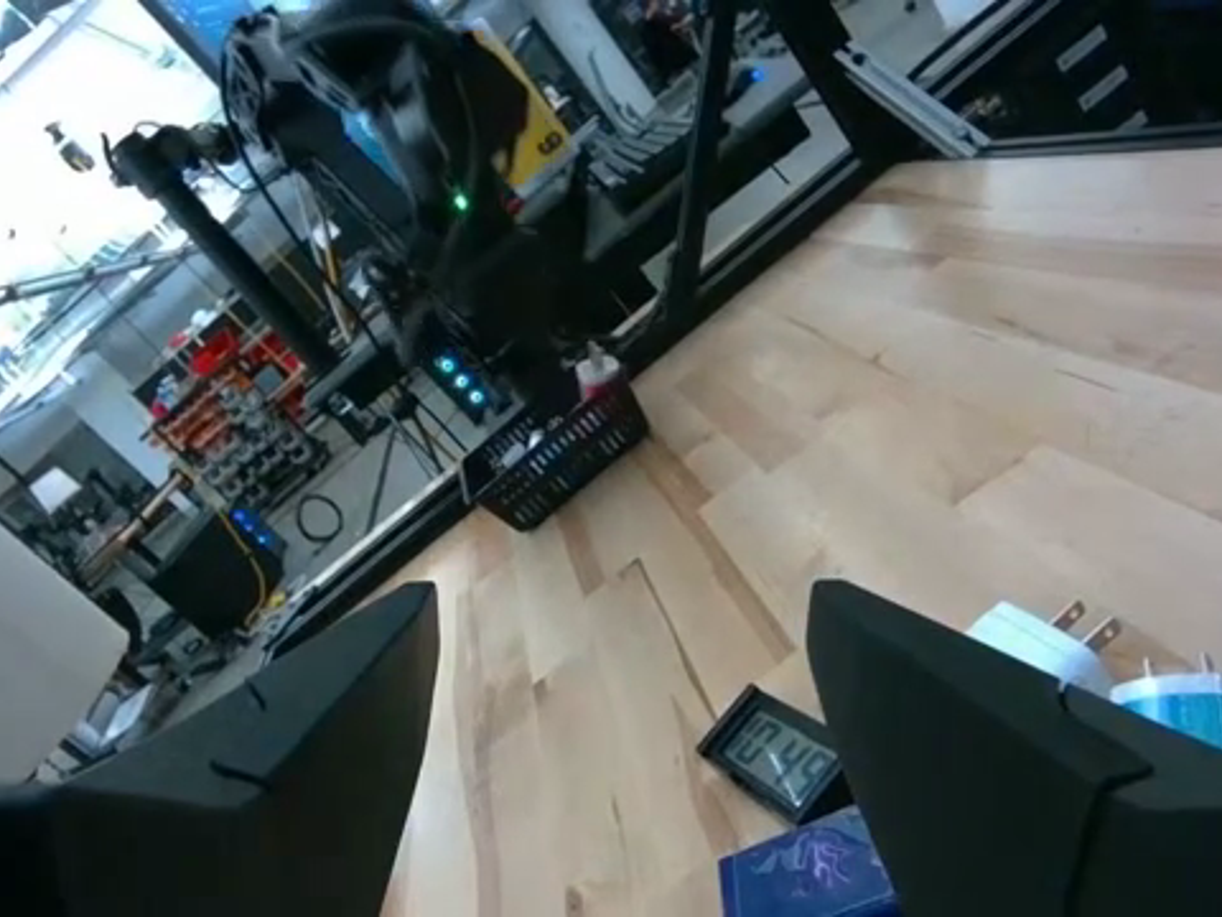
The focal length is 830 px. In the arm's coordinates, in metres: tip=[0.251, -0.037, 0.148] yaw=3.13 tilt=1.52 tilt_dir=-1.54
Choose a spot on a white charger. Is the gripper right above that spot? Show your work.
White charger: pixel (1006, 627)
Where the gripper would land: below the picture
Offset right in the picture ≈ 0.046 m
Offset up in the picture ≈ 0.112 m
Picture right, in the arm's axes = (cos(yaw), sin(yaw)) = (cos(3.13), sin(3.13)) = (-1.000, 0.012)
Picture up, in the arm's axes = (-sin(yaw), cos(yaw)) = (-0.012, -1.000)
Move = offset right × picture right + offset up × picture up = 0.046 × (-1.000, 0.012) + 0.112 × (-0.012, -1.000) = (-0.047, -0.111) m
Goal = tip + move = (0.251, -0.037) + (-0.047, -0.111) = (0.204, -0.148) m
Distance to move = √((-0.047)² + (-0.111)²) = 0.121 m
Lined up (within 0.02 m)? 0.121 ≥ 0.02, so no
